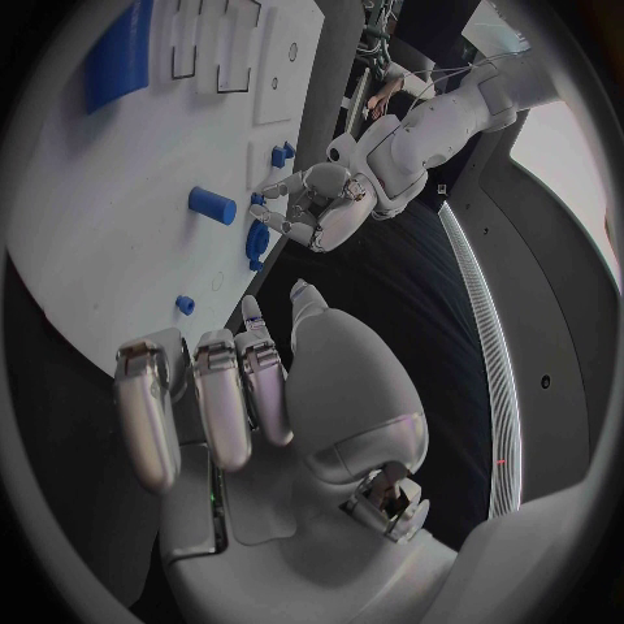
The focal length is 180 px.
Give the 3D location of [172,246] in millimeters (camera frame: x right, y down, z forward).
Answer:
(-107, -41, 112)

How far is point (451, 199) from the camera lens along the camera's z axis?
139.1 cm

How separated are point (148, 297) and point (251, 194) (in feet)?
0.572

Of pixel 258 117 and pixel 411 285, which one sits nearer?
pixel 258 117

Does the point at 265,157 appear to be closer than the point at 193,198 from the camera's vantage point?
No

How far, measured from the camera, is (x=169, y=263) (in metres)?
0.115

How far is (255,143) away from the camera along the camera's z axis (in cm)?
16.8

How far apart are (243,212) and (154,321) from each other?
162 millimetres

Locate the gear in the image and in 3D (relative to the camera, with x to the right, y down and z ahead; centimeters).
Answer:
(256,239), at (-8.3, -9.5, 27.6)

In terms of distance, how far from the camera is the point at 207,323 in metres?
0.223

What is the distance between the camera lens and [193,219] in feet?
0.411

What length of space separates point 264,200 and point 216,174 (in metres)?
0.135

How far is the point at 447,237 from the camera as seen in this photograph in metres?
1.316

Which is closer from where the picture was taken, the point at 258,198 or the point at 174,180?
the point at 174,180

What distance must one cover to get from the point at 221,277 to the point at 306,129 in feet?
1.101

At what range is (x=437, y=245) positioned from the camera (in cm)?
115.4

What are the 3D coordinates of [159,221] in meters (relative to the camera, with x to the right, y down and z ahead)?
(-0.103, -0.050, 0.091)

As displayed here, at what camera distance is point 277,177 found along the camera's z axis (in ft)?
0.885
